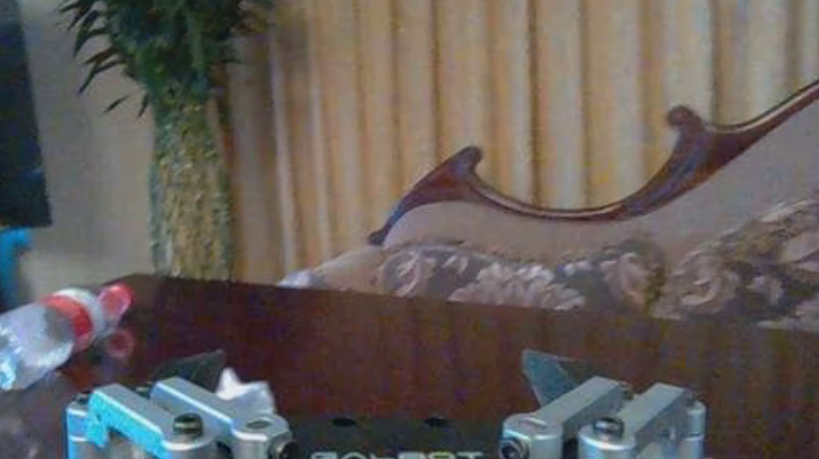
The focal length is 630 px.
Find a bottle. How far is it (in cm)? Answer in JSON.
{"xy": [39, 334], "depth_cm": 51.2}
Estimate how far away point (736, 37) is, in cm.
187.7
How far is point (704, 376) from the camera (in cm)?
43.7
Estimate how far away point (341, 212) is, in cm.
268.9
